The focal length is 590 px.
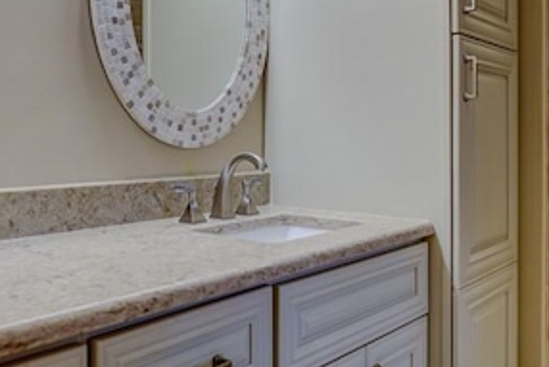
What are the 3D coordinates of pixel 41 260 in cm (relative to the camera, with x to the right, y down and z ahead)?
(-41, 13, 104)

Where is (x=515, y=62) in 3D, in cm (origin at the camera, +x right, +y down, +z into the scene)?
(73, -37, 176)

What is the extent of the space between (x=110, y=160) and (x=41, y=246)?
336 millimetres

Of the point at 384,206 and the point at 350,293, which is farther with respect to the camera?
the point at 384,206

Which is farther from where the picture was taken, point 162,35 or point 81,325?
point 162,35

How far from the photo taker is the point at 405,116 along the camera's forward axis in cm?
153

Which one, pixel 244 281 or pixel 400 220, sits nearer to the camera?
pixel 244 281

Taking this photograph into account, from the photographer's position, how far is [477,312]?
5.24 feet

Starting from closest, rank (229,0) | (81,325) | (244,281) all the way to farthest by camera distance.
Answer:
(81,325) → (244,281) → (229,0)

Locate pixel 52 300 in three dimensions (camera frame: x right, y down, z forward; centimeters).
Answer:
(-29, 15, 78)

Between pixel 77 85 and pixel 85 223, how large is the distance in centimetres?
32

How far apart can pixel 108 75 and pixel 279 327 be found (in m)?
0.74

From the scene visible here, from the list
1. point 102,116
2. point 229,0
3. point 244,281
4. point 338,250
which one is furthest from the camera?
point 229,0

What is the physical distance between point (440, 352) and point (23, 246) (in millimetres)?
1018

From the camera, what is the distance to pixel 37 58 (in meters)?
1.27

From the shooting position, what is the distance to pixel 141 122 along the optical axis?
1.47m

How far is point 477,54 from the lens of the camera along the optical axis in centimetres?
151

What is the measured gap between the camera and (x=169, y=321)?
0.87m

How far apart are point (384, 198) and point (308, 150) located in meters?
0.28

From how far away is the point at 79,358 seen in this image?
0.76 metres

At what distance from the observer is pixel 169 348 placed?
88cm

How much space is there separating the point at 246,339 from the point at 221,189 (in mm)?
616

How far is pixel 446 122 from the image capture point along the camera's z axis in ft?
4.75
